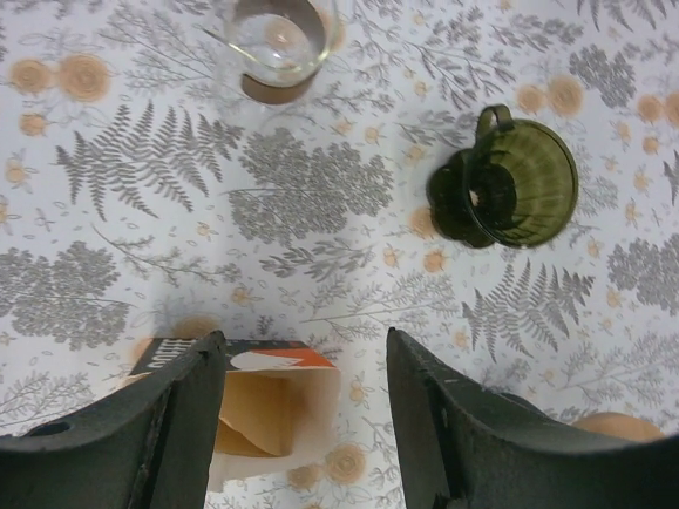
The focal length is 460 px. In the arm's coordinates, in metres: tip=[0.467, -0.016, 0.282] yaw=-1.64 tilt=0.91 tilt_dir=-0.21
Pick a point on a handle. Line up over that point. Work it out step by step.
Handle: at (500, 112)
Going straight down, the gripper lands at: (253, 315)
Error right in the picture: about 0.197 m
Error up in the picture: about 0.169 m
Picture right, in the arm's axes = (cos(yaw), sin(yaw)) = (cos(-1.64), sin(-1.64)) = (-0.069, -0.998)
Picture up, in the arm's axes = (-sin(yaw), cos(yaw)) = (0.998, -0.069)
Move = error right * picture right + error up * picture up = 0.197 * (-0.069, -0.998) + 0.169 * (0.998, -0.069) = (0.155, -0.208) m
New position = tip + move = (0.467, -0.016) + (0.155, -0.208) = (0.622, -0.224) m
Length of the move = sqrt(0.155^2 + (-0.208)^2) = 0.259 m
Lined up to begin with (within 0.02 m)? 0.259 >= 0.02, so no
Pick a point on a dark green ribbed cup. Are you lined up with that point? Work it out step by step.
Dark green ribbed cup: at (506, 190)
Going straight down, the gripper lands at: (253, 315)
Error right in the picture: about 0.235 m
Error up in the picture: about 0.116 m
Picture right, in the arm's axes = (cos(yaw), sin(yaw)) = (cos(-1.64), sin(-1.64)) = (-0.069, -0.998)
Picture up, in the arm's axes = (-sin(yaw), cos(yaw)) = (0.998, -0.069)
Move = error right * picture right + error up * picture up = 0.235 * (-0.069, -0.998) + 0.116 * (0.998, -0.069) = (0.100, -0.243) m
New position = tip + move = (0.467, -0.016) + (0.100, -0.243) = (0.567, -0.259) m
Length of the move = sqrt(0.100^2 + (-0.243)^2) = 0.263 m
Lined up (within 0.02 m)? 0.263 >= 0.02, so no
